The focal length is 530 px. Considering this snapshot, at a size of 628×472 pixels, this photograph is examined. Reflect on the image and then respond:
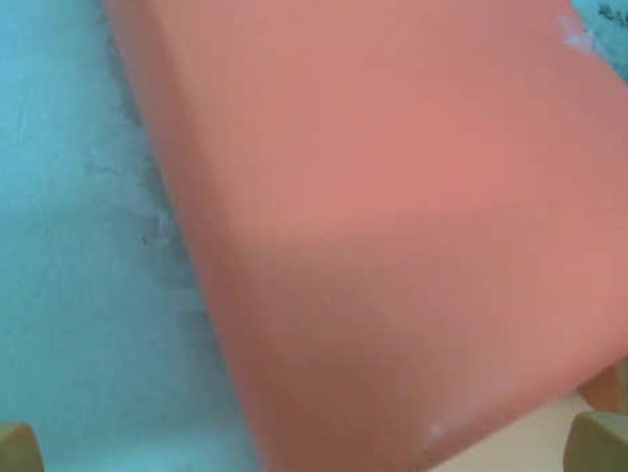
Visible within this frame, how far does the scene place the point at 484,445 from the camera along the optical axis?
0.207 metres

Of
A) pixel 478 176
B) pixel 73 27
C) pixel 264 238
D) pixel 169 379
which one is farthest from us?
pixel 73 27

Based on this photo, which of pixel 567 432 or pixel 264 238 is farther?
pixel 567 432

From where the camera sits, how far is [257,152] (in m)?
0.135

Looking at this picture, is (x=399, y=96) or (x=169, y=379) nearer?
(x=399, y=96)

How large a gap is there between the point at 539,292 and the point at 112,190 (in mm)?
147

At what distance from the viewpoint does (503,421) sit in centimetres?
12.4

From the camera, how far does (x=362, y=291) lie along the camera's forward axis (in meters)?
0.127

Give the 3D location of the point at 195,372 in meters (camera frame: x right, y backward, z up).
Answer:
(-0.041, -0.181, -0.047)

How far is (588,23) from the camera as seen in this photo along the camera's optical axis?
0.317 m

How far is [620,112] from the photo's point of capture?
0.554ft

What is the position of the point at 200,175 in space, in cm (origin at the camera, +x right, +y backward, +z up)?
(-2.9, -13.4, 1.5)

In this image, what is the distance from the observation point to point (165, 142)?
0.149 meters

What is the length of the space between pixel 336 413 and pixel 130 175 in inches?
4.97

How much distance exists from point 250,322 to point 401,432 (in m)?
0.042

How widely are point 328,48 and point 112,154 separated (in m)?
0.095

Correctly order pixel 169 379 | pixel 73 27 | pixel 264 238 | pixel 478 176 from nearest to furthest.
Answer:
pixel 264 238, pixel 478 176, pixel 169 379, pixel 73 27

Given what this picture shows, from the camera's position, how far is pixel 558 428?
0.720 ft

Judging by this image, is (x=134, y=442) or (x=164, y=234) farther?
(x=164, y=234)

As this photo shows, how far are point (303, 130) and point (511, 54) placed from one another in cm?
7.7

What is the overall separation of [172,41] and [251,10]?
25mm

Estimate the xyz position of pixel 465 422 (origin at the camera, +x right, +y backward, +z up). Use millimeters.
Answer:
(35, -121, -43)

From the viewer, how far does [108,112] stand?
202 mm
